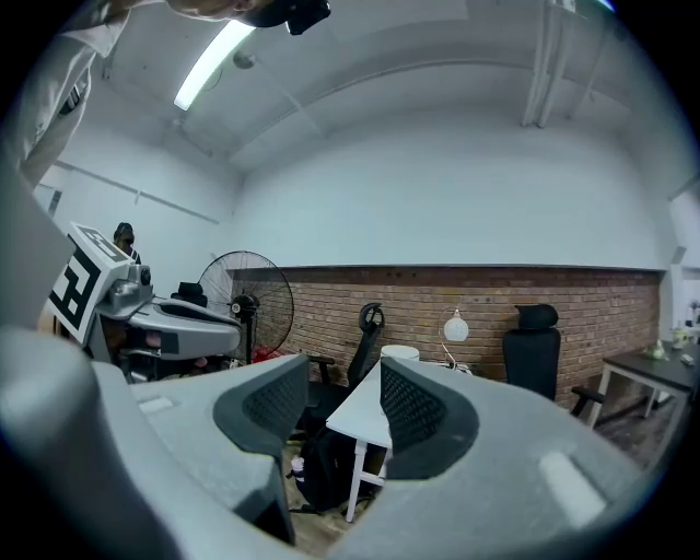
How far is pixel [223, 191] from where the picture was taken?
2045 mm
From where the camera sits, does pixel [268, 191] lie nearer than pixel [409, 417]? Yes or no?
No
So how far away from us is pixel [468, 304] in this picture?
965 mm
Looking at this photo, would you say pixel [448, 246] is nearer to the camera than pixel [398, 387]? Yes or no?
No
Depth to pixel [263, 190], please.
1979 mm
